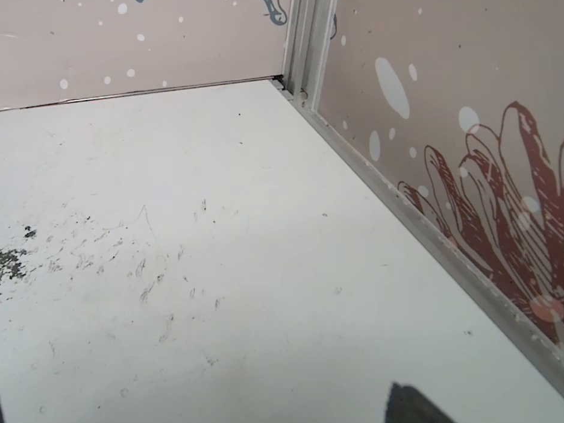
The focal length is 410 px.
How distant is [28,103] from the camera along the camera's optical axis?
412 mm

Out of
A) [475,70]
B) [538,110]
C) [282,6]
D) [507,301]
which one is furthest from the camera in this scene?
[282,6]

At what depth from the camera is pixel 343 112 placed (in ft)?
1.608

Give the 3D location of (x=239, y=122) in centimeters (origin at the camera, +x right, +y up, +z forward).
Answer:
(-4.5, 8.5, 40.8)

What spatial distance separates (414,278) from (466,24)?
0.179 m

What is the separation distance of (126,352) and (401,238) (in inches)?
8.02

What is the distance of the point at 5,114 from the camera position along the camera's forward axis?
14.42 inches

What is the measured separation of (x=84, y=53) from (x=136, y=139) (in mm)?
141

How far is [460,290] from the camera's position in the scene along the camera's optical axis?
0.293 m

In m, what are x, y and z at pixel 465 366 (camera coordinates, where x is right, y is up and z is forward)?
(0.093, -0.076, 0.254)

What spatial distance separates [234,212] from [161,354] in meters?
0.121

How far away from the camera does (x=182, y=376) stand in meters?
0.215

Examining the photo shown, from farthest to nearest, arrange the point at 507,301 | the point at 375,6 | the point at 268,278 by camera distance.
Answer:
1. the point at 375,6
2. the point at 507,301
3. the point at 268,278

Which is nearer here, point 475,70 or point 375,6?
point 475,70

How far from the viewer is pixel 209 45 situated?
1.550ft

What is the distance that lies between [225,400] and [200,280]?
7.3cm

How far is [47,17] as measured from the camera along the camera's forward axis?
0.376 meters

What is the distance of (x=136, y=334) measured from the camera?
22.6cm

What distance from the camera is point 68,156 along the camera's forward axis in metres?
0.331

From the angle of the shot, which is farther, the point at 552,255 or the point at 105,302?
the point at 552,255

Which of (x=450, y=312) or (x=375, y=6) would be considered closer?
(x=450, y=312)

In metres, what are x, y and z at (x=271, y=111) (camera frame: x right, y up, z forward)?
(-0.014, 0.101, 0.435)

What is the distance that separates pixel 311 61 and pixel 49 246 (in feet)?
1.212
